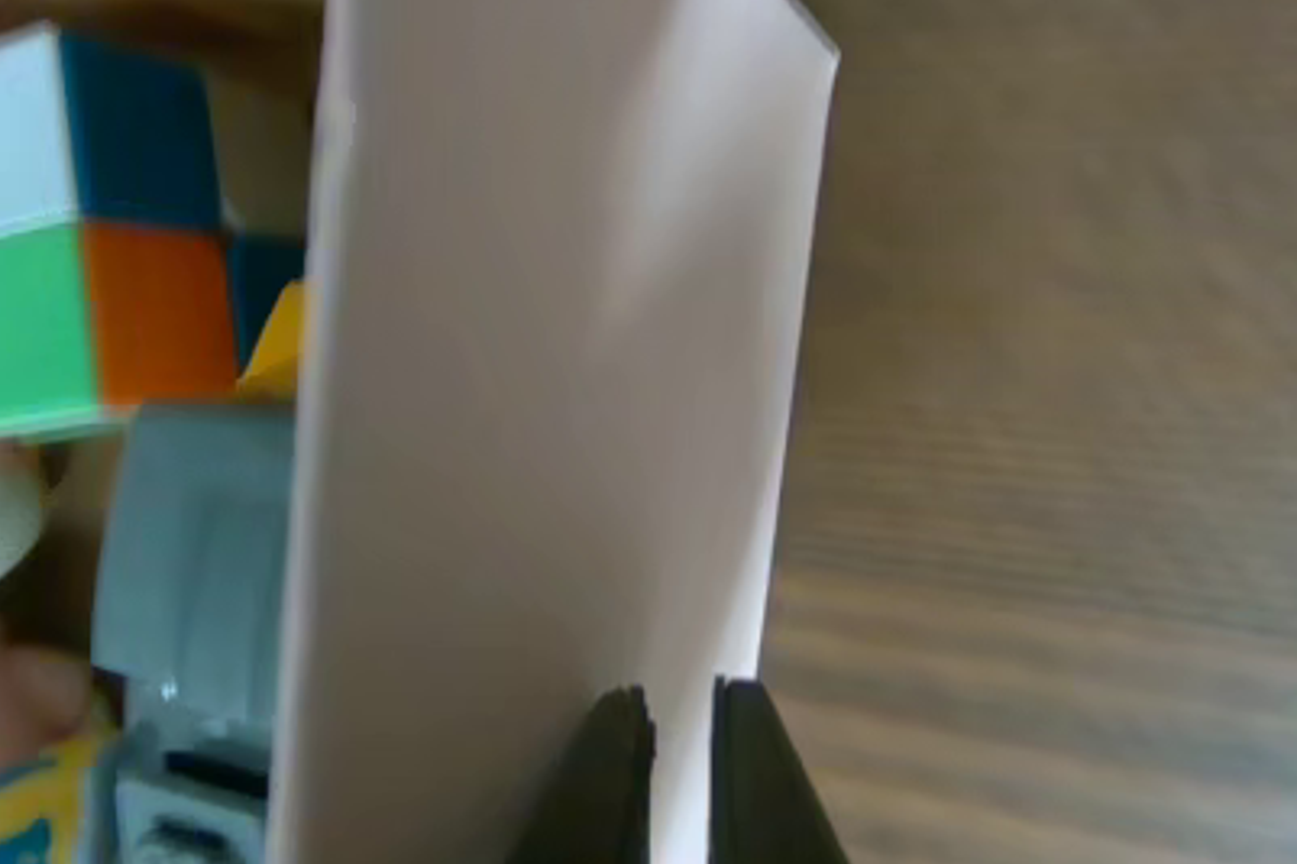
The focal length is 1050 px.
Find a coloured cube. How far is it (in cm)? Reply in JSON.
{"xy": [88, 302], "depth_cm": 13.5}
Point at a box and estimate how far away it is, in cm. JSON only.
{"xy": [577, 101], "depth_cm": 8.5}
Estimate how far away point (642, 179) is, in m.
0.10
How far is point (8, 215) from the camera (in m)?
0.14
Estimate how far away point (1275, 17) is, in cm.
13.2
